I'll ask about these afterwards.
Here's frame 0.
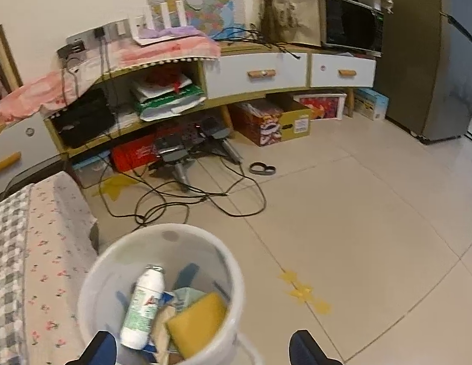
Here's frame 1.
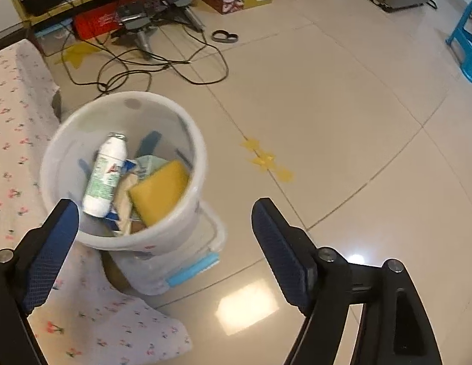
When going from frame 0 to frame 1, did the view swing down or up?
down
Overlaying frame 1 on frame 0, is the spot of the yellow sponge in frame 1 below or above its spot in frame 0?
above
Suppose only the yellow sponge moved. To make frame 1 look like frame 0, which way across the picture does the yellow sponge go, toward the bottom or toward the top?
toward the bottom
